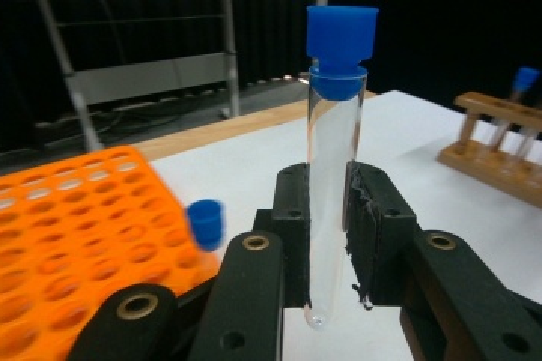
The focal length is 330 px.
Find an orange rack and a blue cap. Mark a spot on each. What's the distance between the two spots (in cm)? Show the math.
Orange rack: at (83, 233), depth ≈ 22.1 cm
Blue cap: at (204, 214), depth ≈ 14.0 cm
Offset across the image ≈ 10.8 cm
Depth offset = 22.1 − 14.0 = 8.1 cm
Total distance = √(offset across the image² + depth offset²) = √(10.8² + 8.1²) = 13.5 cm
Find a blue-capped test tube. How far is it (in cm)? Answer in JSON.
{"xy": [341, 26], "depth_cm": 6.2}
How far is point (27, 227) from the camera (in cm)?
22.3
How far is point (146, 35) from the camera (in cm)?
172.9
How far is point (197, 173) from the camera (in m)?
0.37
